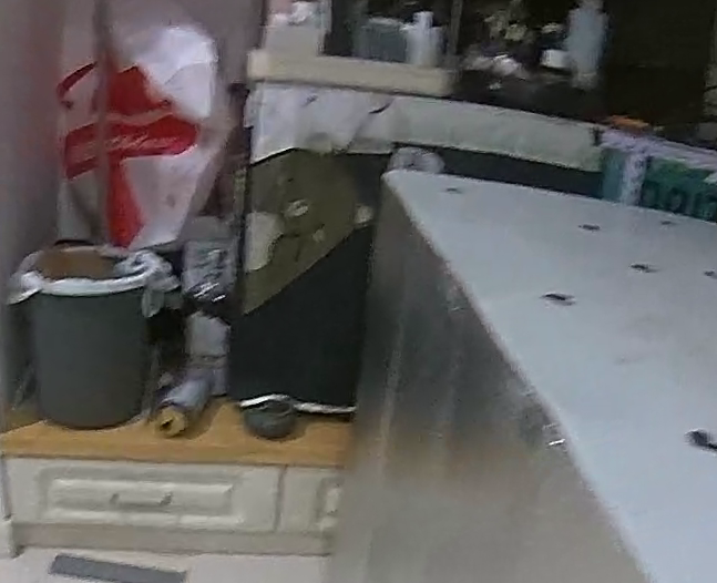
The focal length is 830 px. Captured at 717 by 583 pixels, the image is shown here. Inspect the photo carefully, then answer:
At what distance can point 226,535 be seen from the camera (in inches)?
55.87

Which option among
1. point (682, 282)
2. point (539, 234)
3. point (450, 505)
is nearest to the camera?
point (450, 505)

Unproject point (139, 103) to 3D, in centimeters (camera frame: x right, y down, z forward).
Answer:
(-37.2, -34.1, 139.4)

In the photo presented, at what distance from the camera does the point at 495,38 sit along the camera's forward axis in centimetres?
135.1

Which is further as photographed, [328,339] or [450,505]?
[328,339]

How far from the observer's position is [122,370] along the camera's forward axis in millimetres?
1349

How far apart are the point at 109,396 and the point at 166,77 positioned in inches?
21.34

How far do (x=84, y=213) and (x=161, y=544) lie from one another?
2.284 feet

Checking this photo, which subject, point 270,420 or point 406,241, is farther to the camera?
point 270,420

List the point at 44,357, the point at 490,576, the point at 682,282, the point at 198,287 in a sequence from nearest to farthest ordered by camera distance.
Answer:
the point at 490,576
the point at 682,282
the point at 44,357
the point at 198,287

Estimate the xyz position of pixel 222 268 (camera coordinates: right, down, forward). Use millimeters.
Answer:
(-234, -43, 1428)

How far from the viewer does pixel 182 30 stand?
4.384 feet

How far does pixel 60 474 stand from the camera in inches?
52.42

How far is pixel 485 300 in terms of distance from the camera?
0.68 metres

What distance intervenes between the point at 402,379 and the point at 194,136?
0.67 m

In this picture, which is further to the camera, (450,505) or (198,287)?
(198,287)

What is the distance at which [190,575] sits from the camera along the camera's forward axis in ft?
4.51

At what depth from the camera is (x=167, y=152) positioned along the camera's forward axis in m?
1.39

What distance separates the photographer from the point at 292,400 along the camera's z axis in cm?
142.7

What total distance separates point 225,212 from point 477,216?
1.904 feet

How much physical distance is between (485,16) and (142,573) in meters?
1.14

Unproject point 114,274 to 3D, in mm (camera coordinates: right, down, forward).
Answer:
(-415, -39, 1384)

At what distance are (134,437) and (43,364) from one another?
0.660ft
